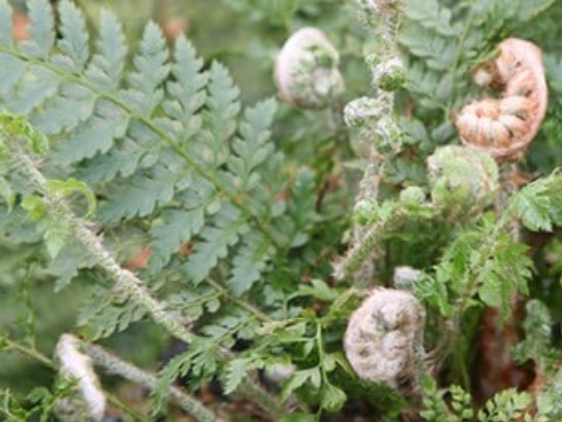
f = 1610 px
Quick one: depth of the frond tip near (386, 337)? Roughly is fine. It's 23 inches away.
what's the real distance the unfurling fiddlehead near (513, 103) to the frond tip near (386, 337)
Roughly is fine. Around 4 inches.
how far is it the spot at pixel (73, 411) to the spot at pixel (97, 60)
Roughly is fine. About 6 inches apart.
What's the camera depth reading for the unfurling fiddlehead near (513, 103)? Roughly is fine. Roughly 24 inches from the viewpoint.
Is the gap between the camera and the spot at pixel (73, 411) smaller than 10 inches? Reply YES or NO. NO
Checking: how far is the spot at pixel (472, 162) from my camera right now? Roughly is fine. Estimated at 22 inches.
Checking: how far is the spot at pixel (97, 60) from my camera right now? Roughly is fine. Around 26 inches.
